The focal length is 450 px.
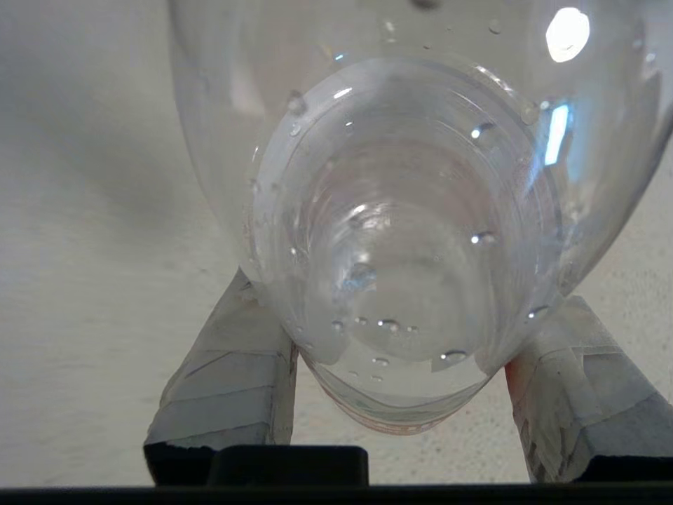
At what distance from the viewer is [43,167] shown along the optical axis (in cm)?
23.0

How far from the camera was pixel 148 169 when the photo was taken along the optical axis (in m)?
0.245

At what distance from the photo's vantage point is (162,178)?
24.5cm

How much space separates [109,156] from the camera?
0.242m

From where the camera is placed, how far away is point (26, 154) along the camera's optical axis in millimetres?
231

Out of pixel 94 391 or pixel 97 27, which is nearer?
pixel 94 391

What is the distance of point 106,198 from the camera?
0.762 ft

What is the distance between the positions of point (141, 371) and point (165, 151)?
0.393 feet

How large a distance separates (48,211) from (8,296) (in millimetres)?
44

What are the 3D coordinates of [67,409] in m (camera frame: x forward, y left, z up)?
(0.190, 0.111, -0.065)

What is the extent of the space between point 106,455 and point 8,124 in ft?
0.564

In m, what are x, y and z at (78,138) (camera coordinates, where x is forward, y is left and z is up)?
(0.241, 0.135, 0.060)

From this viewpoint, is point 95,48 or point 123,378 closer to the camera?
point 123,378

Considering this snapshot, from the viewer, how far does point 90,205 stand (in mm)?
228

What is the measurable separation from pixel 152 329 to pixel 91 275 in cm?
3.8

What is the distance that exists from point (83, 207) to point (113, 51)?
10.6cm

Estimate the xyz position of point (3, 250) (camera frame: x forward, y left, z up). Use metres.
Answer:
(0.210, 0.151, 0.001)

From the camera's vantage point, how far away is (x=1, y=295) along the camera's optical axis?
0.662 ft

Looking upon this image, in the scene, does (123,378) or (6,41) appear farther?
(6,41)

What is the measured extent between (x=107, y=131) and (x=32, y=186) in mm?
47

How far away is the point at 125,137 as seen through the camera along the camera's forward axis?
249 millimetres
